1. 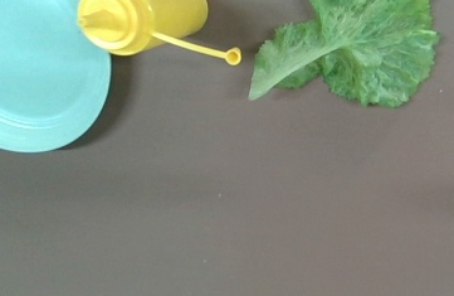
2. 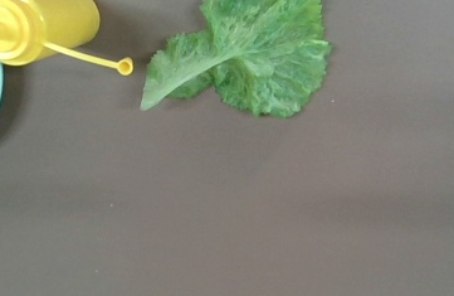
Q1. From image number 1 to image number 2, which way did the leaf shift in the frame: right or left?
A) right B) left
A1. B

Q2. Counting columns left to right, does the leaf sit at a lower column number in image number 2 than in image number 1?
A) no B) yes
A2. B

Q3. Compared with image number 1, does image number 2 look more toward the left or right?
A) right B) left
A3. A

